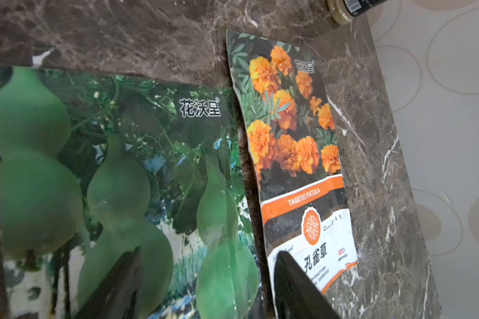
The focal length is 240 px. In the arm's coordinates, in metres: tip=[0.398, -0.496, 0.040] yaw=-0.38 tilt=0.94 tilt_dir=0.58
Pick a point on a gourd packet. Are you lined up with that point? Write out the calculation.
Gourd packet: pixel (119, 163)
Where the gripper would land if it went straight down: (178, 256)
Error right in the picture ≈ -0.029 m
Error up in the picture ≈ 0.038 m
Picture right, in the arm's axes = (cos(yaw), sin(yaw)) = (cos(-0.38), sin(-0.38)) = (0.929, -0.371)
Picture up, in the arm's axes = (-sin(yaw), cos(yaw)) = (0.371, 0.929)
Move = error right × picture right + error up × picture up = -0.029 × (0.929, -0.371) + 0.038 × (0.371, 0.929) = (-0.013, 0.046) m
Target = tip + move = (0.398, -0.496) + (-0.013, 0.046) = (0.385, -0.450) m
Length of the move = √((-0.013)² + 0.046²) = 0.048 m
Lined up (within 0.02 m)? 0.048 ≥ 0.02, so no
